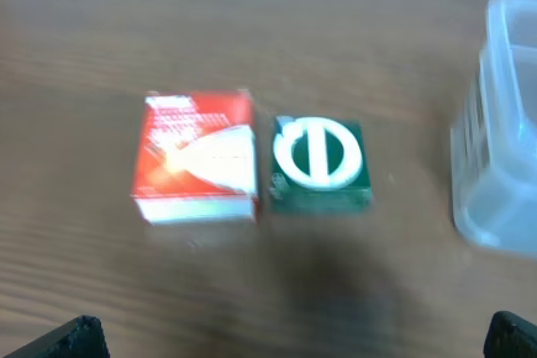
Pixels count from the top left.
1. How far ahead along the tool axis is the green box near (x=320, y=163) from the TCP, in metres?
0.166 m
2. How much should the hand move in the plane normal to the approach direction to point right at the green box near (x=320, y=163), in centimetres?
Right 2.2 cm, down 2.3 cm
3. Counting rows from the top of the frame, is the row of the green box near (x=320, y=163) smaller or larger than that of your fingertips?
Smaller
